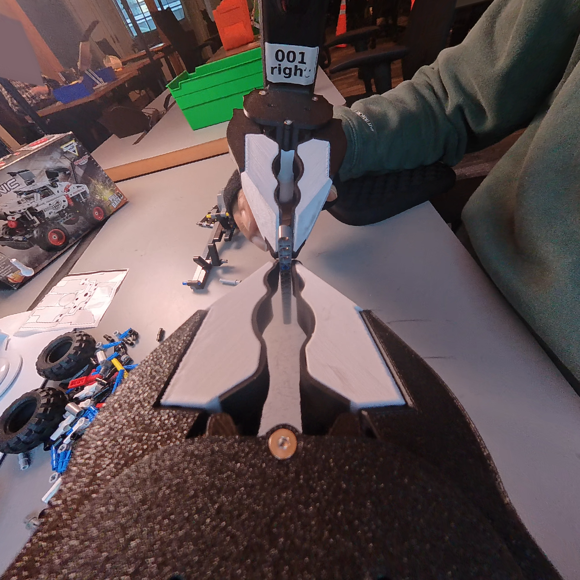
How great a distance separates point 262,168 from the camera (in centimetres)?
16.8

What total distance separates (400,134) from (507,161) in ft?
0.39

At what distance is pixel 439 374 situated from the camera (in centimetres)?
19.6

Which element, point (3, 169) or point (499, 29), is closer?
point (499, 29)

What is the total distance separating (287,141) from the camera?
0.20 m

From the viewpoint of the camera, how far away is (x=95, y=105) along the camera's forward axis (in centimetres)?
247.7

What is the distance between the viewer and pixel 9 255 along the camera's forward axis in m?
0.40

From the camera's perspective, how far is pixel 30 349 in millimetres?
312

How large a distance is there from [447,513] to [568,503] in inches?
7.23

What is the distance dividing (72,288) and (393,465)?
48.1cm

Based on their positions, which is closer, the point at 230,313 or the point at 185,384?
the point at 185,384

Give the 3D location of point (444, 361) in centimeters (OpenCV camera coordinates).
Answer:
(12.8, 5.9, 20.2)

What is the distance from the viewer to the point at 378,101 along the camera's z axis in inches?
11.93

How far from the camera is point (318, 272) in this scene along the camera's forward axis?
0.967 feet

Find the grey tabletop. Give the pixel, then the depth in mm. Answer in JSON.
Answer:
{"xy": [392, 282], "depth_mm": 262}

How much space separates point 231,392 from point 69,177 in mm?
593

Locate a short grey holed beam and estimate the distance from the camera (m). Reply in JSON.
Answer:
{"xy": [284, 243], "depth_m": 0.128}

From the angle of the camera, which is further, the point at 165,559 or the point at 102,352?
the point at 102,352

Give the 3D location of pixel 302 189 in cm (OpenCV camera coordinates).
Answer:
(0.8, -6.6, 16.1)
